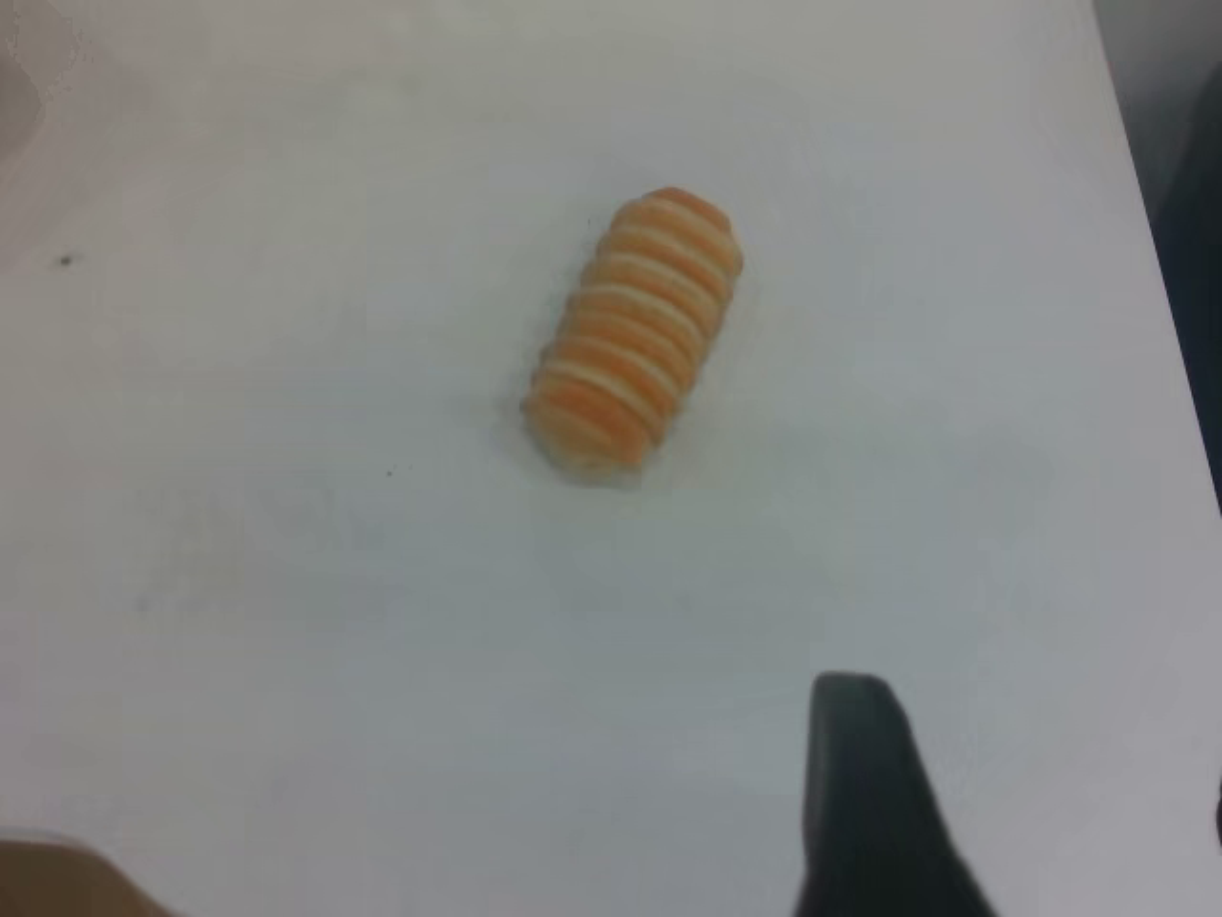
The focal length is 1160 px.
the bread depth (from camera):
45.7cm
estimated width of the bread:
6.1cm
